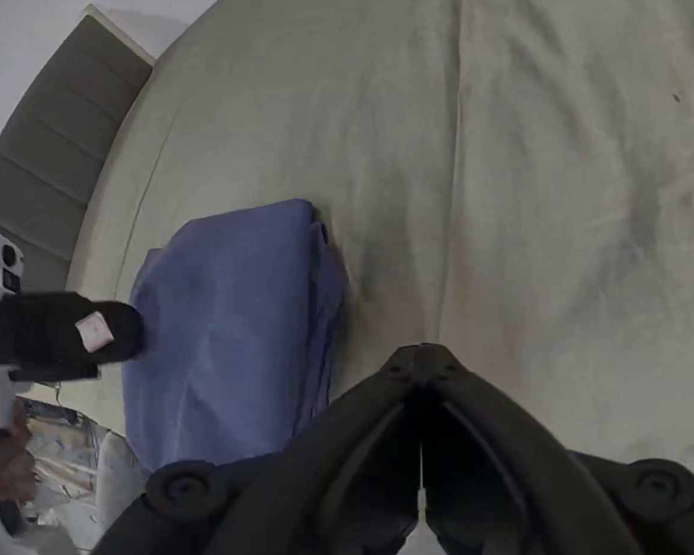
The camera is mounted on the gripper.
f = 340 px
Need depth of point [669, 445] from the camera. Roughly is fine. 9 cm
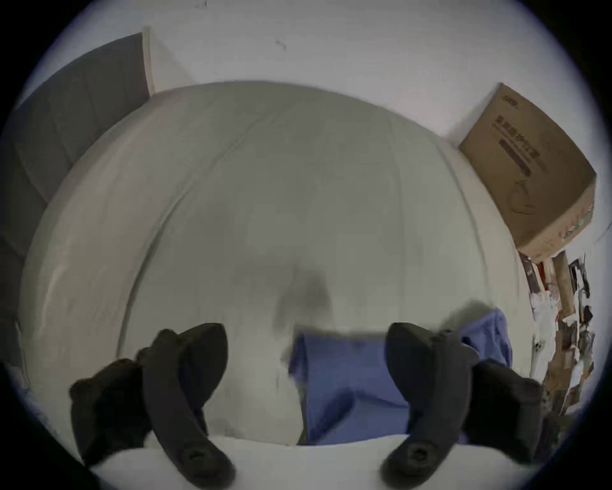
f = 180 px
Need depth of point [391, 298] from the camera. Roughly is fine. 16 cm
